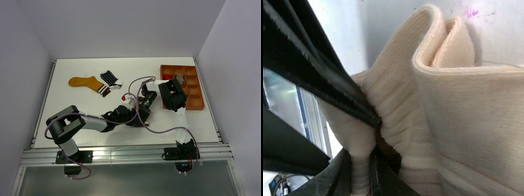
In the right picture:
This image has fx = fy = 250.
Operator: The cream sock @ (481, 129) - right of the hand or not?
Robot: yes
